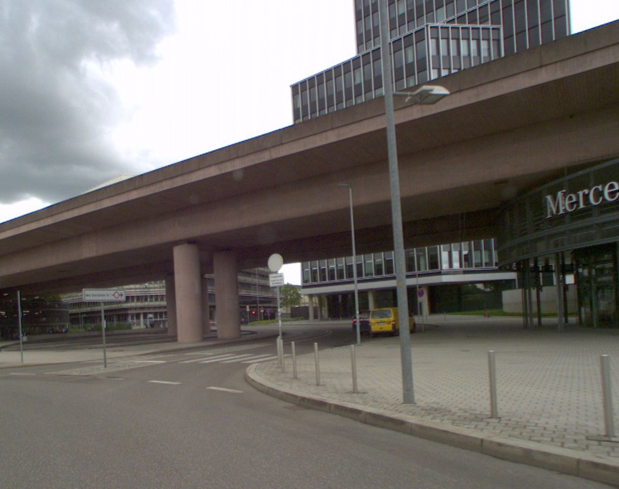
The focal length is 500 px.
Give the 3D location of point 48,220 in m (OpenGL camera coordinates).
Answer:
(-22.03, 2.23, -39.38)

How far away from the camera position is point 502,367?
13.8 meters

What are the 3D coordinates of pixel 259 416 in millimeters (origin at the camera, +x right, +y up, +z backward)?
(-855, -2813, -8068)

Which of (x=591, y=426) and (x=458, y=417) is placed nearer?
(x=591, y=426)

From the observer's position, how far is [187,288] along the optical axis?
121ft

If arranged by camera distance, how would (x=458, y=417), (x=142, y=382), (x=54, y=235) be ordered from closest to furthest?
(x=458, y=417) < (x=142, y=382) < (x=54, y=235)

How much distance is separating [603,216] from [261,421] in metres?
21.1

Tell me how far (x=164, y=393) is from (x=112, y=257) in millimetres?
35607

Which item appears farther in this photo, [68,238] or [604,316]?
[68,238]

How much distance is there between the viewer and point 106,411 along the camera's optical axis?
8707mm

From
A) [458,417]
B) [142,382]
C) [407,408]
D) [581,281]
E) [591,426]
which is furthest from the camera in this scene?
[581,281]

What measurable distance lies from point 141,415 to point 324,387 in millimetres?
3930

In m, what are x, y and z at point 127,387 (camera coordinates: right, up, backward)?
(-5.02, -3.82, -12.70)

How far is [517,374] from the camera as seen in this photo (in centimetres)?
1204

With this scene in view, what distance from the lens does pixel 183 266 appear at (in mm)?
36927

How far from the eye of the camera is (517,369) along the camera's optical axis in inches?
514

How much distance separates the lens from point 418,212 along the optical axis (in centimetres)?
3389

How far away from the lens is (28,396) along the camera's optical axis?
11.2 m

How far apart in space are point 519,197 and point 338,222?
10486mm

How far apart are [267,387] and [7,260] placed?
5214cm

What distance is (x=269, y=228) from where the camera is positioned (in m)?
35.5

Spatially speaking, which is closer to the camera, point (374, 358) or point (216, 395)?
point (216, 395)

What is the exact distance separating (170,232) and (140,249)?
4.36 metres
